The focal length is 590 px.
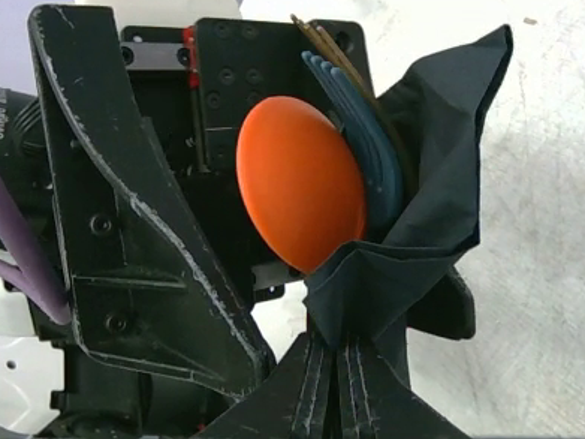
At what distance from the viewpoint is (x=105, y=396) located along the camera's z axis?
449 mm

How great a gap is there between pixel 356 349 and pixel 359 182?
0.136ft

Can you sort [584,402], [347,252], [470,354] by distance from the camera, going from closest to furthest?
[347,252]
[584,402]
[470,354]

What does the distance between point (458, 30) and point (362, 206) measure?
326mm

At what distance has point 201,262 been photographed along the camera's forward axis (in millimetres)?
141

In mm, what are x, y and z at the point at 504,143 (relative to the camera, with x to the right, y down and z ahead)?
(134, -48, 366)

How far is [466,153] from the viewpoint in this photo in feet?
0.40

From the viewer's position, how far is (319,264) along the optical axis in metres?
0.14

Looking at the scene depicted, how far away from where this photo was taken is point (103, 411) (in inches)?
17.52

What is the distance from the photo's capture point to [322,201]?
136 millimetres

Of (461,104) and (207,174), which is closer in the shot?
(461,104)

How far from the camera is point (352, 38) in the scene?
21.1 cm

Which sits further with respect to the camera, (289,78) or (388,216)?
(289,78)

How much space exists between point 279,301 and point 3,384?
212 mm

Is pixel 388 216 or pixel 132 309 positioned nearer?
pixel 388 216

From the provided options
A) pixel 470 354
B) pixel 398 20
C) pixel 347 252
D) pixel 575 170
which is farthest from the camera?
pixel 398 20

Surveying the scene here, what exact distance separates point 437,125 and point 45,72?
0.10 m

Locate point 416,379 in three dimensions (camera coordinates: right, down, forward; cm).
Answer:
(8.0, 10.4, 37.1)

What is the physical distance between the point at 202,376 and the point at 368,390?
0.203 feet

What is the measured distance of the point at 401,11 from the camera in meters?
0.47

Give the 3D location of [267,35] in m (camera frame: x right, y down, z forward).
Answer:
(-0.008, -0.062, 0.205)

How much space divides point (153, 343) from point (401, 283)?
77mm

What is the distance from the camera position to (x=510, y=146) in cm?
36.1
